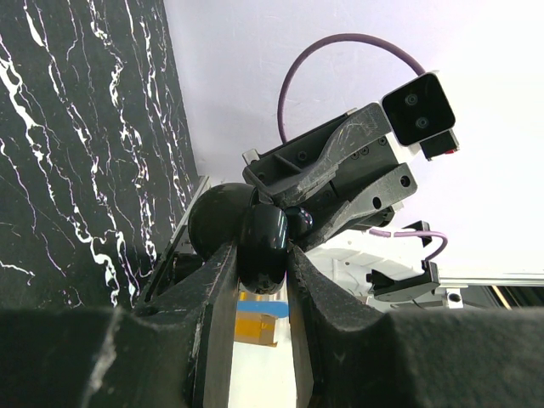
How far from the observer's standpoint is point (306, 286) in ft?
0.32

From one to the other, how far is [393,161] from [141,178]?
0.38 meters

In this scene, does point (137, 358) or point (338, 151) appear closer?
point (137, 358)

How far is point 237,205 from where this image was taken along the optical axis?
147mm

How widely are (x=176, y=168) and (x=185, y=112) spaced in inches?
6.11

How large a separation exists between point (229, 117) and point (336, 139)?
0.56m

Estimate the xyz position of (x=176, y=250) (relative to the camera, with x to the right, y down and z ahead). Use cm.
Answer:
(-16.2, 8.0, 60.4)

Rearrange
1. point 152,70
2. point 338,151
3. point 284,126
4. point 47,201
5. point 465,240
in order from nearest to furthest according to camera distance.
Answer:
point 338,151, point 47,201, point 152,70, point 284,126, point 465,240

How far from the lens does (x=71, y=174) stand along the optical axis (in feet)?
1.11

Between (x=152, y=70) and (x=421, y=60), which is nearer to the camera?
(x=152, y=70)

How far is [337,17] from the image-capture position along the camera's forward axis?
0.59m

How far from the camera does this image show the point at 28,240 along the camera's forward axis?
28.2 centimetres

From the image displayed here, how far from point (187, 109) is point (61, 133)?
40.7 cm

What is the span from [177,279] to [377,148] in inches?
17.54

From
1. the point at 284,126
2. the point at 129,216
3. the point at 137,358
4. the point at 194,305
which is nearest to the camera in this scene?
the point at 137,358

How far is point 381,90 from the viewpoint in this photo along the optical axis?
655mm

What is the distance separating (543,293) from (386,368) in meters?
3.45

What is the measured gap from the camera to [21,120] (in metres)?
0.28

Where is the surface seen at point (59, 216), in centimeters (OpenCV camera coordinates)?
(-20.0, 1.0, 32.1)

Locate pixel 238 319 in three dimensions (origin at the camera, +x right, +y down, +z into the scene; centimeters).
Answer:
(-8.1, 33.5, 98.7)

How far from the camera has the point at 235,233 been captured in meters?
0.14

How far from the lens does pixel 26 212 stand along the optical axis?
28.1 cm
